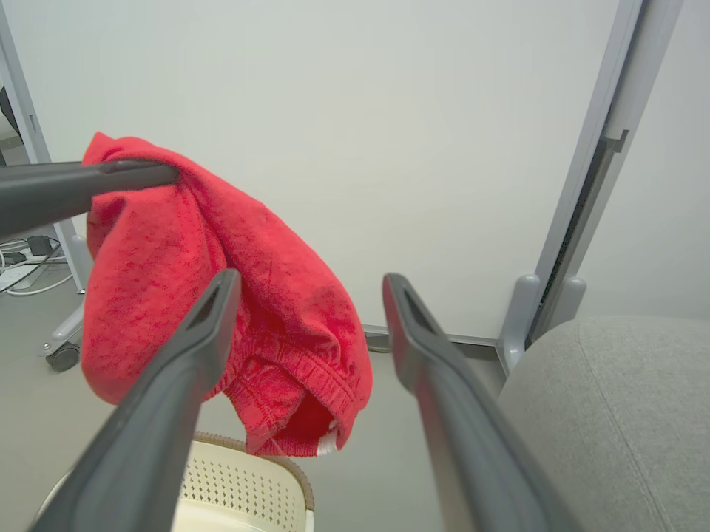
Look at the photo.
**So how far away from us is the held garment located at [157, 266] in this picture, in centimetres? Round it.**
13 centimetres.

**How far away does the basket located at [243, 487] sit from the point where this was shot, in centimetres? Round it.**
48 centimetres.

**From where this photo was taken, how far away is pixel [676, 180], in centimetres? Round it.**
58 centimetres.

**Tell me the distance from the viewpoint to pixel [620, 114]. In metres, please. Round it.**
0.55 metres.

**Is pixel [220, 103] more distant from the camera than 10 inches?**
Yes.

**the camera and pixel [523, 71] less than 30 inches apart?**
Yes.

